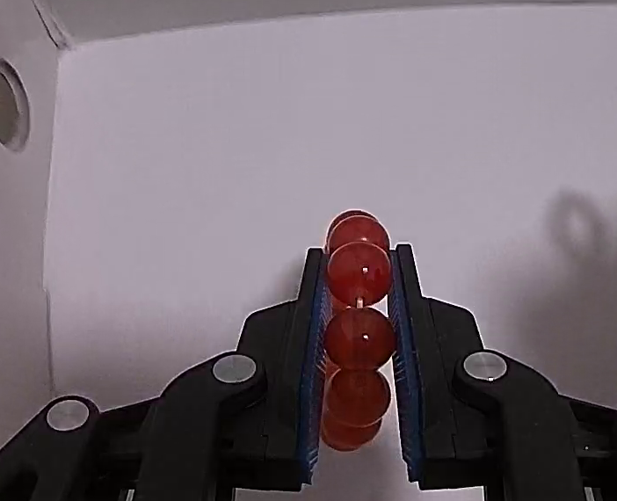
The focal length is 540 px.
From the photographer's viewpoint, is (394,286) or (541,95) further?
(541,95)

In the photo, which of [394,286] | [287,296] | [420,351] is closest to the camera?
[420,351]

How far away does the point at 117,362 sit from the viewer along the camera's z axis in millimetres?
187

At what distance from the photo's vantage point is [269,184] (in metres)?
0.207

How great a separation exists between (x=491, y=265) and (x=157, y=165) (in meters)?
0.136

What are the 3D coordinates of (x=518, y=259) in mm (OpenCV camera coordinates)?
(81, 6, 200)

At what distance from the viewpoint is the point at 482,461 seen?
70 mm

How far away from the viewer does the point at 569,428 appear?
6.7 centimetres

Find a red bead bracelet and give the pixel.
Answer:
(359, 274)

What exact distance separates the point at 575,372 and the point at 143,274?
166 millimetres

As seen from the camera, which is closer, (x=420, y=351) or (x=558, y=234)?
(x=420, y=351)

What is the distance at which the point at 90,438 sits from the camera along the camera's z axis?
0.071 m

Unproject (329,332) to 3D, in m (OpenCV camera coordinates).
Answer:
(0.004, 0.017, 0.113)

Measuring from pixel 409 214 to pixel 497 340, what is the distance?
0.194 ft

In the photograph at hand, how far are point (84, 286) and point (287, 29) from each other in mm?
141

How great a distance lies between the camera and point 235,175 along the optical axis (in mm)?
208

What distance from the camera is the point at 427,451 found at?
71 mm

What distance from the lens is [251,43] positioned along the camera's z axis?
0.738 feet
